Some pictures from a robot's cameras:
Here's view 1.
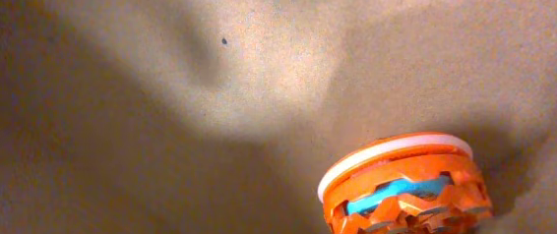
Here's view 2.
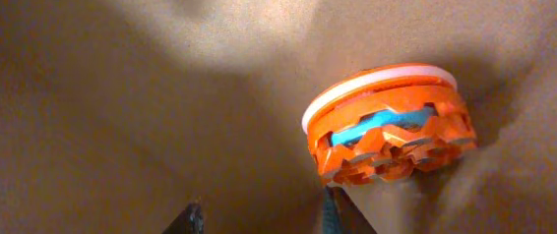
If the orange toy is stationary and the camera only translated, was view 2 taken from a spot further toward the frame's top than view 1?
No.

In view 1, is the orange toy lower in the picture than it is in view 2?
Yes.

